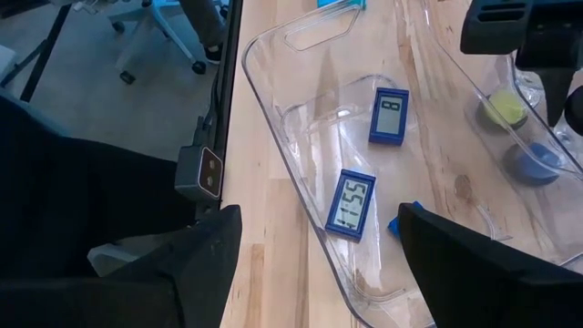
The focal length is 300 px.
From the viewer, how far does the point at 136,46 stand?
1.57m

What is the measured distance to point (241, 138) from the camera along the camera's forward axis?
34.9cm

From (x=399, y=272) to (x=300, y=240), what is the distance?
9.6 cm

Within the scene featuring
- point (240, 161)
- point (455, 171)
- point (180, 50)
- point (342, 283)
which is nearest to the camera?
point (342, 283)

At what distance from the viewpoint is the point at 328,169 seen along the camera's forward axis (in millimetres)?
318

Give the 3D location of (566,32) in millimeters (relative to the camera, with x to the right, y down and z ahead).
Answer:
(151, -74, 164)

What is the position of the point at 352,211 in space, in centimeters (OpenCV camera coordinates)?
(5.3, 4.5, 28.1)

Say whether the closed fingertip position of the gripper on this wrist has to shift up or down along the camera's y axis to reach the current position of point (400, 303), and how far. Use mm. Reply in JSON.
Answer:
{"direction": "down", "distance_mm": 104}

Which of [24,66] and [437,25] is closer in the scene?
[437,25]

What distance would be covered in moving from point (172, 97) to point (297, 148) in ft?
4.43

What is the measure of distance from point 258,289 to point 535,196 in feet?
0.91

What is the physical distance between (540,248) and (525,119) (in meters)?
0.13

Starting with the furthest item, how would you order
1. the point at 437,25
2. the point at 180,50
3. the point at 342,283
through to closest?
the point at 180,50 → the point at 437,25 → the point at 342,283

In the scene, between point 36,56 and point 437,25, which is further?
point 36,56

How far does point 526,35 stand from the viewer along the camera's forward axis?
0.562ft

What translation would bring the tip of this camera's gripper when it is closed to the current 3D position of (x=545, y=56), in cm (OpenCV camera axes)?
(13.9, -8.4, 6.7)

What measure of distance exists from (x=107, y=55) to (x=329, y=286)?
194.3 centimetres

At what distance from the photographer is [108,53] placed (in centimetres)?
168.0

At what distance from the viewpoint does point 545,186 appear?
0.923ft

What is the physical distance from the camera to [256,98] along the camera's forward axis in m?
0.37

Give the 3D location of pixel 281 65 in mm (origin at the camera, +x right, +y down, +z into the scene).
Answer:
(-19, -130, 385)

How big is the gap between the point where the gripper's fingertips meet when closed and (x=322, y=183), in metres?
0.20

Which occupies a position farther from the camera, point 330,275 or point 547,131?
point 547,131

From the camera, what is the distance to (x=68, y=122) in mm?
1516

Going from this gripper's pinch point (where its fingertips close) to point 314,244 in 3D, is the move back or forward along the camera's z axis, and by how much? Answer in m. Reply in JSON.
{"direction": "forward", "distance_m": 0.180}

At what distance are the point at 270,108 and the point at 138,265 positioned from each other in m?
0.31

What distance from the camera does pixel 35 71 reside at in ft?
5.59
